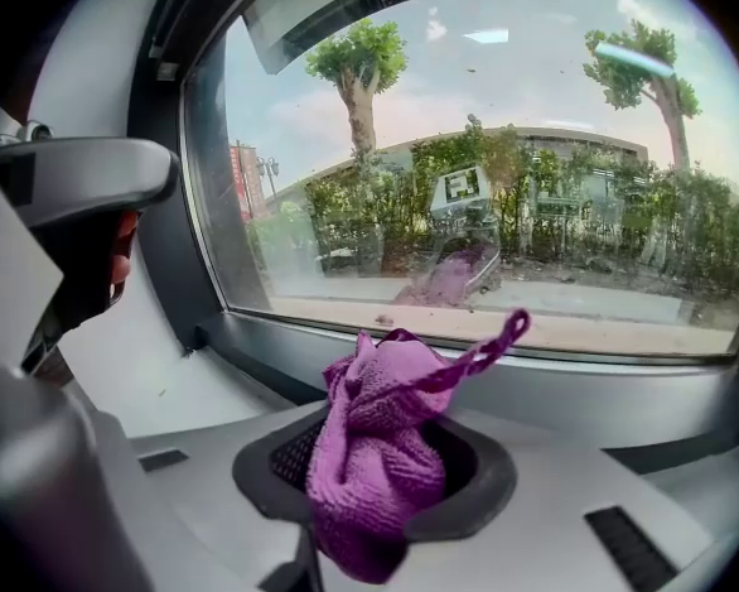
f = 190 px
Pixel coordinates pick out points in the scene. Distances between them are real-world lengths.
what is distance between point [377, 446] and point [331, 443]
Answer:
0.020 m
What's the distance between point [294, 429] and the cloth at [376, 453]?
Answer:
0.035 m
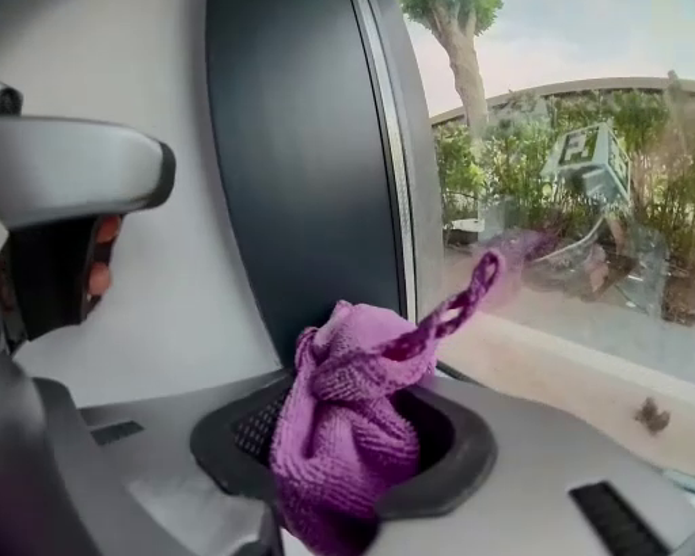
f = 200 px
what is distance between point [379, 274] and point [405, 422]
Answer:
0.107 m
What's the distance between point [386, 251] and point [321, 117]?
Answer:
0.106 m
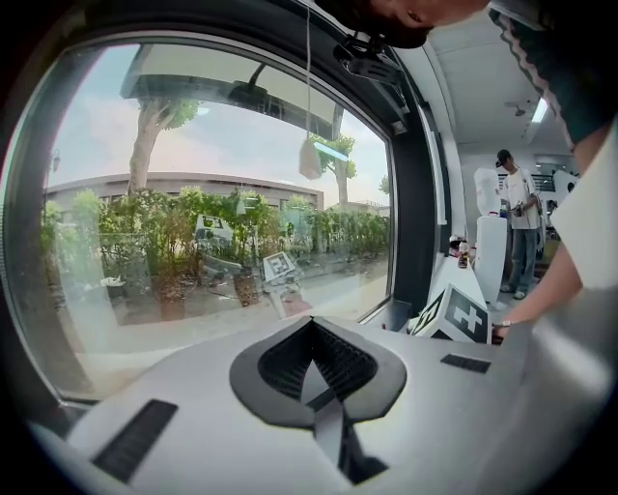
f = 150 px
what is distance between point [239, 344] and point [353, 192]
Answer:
0.386 m
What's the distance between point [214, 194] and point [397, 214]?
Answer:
0.498 m
